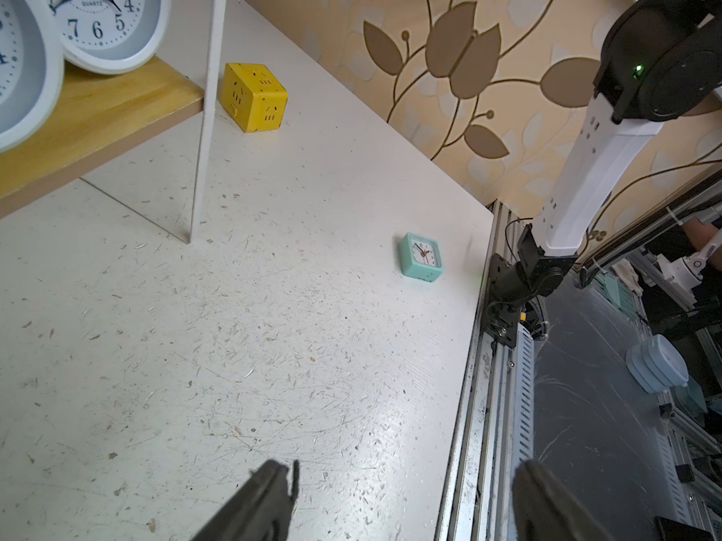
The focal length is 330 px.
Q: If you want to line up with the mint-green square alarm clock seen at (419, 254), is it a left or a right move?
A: right
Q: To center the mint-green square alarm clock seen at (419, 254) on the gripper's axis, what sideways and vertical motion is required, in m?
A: 0.025 metres right, 0.087 metres down
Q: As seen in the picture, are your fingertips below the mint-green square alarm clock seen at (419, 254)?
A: yes
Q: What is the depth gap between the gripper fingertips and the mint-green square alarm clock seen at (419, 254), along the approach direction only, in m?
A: 0.400 metres
